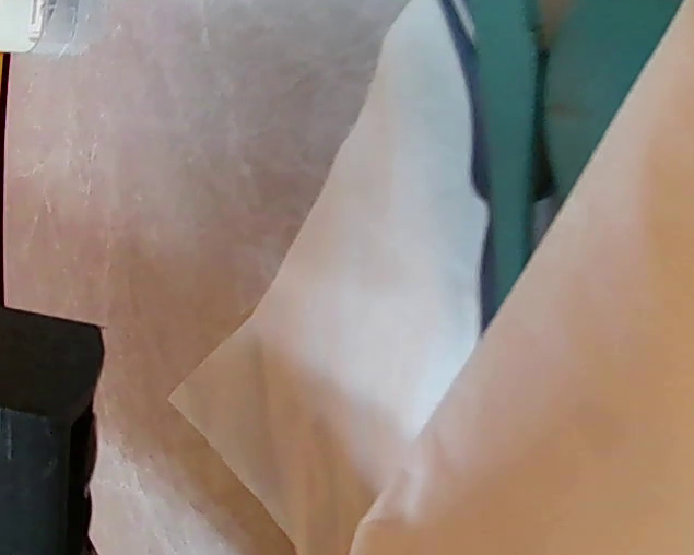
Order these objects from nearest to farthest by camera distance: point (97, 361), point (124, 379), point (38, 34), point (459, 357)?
point (97, 361) < point (459, 357) < point (124, 379) < point (38, 34)

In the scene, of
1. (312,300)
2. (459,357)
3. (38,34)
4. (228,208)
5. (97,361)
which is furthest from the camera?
(38,34)

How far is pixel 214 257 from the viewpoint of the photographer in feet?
0.804

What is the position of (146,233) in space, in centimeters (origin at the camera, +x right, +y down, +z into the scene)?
(-7.9, -1.7, 28.6)

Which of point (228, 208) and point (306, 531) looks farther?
point (228, 208)

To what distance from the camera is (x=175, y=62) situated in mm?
260

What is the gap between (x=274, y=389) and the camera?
219 millimetres

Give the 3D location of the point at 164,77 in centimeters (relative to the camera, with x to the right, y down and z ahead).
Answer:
(-6.9, -7.5, 26.6)

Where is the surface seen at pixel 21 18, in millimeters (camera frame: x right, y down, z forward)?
(-190, -148, 376)

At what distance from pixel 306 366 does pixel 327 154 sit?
0.059m

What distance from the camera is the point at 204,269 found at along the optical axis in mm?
250

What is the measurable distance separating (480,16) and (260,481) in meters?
0.161

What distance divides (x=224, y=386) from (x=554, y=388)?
6.14 inches

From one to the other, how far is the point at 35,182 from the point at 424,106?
1.077 feet

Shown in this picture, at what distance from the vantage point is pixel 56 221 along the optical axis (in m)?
0.384

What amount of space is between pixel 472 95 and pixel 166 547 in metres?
0.245

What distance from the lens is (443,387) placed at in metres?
0.164

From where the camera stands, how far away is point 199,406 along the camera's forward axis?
0.258 meters

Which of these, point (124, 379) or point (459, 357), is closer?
point (459, 357)

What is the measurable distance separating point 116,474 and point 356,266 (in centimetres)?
22.1

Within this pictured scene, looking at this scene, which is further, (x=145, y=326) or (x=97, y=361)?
(x=145, y=326)

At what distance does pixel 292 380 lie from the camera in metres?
0.212

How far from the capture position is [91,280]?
0.343 meters
